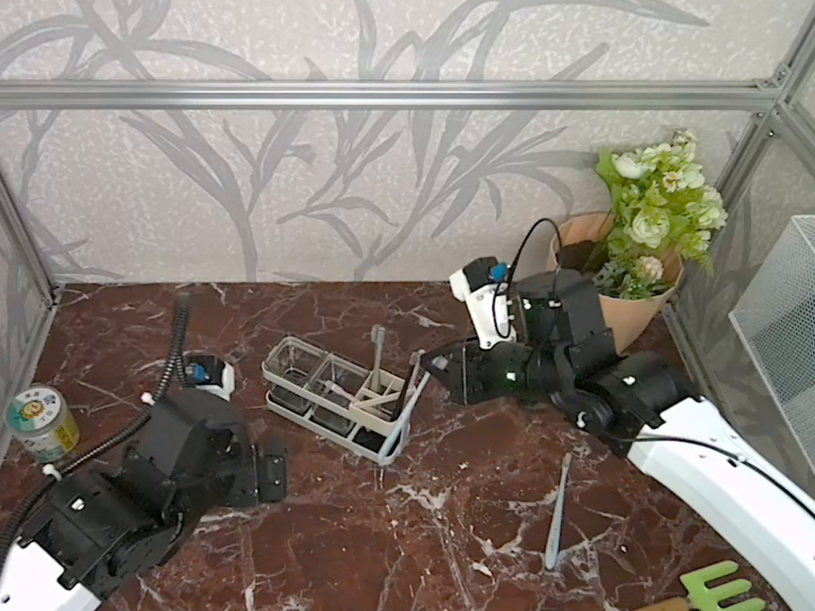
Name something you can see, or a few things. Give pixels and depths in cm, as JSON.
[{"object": "dark grey toothbrush", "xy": [378, 331], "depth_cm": 91.8}, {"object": "green white artificial flowers", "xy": [666, 218], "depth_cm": 93.5}, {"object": "small green tin can", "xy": [39, 419], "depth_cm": 95.0}, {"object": "blue grey toothbrush", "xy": [553, 546], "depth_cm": 90.7}, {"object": "aluminium frame", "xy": [795, 138], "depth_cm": 94.9}]
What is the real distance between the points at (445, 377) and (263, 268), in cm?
60.6
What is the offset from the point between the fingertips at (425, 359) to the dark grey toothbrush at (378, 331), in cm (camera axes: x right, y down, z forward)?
-4.4, -3.5, 15.2
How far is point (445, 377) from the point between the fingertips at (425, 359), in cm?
4.7
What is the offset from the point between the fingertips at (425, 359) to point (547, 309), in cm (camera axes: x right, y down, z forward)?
8.1, -4.8, -18.8
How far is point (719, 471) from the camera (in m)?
0.483
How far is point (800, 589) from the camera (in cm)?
44.4
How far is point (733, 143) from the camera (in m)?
1.043
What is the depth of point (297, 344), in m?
1.028
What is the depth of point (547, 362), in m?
0.619
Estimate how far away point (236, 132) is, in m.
1.031
